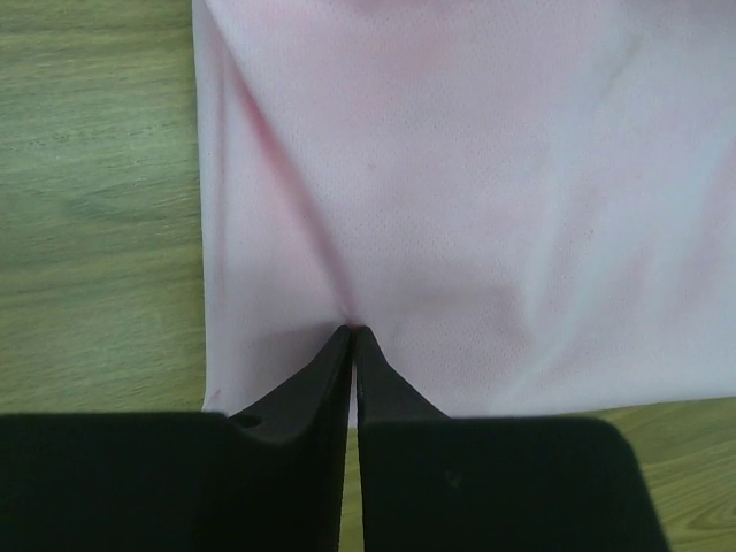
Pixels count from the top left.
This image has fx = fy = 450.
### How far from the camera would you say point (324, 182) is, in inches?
around 5.3 in

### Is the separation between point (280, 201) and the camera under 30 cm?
yes

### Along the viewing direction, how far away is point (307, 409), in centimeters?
around 8.1 cm

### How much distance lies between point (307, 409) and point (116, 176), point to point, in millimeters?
around 89 mm

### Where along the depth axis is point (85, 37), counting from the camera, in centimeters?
around 11.2 cm

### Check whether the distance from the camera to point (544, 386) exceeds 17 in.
no

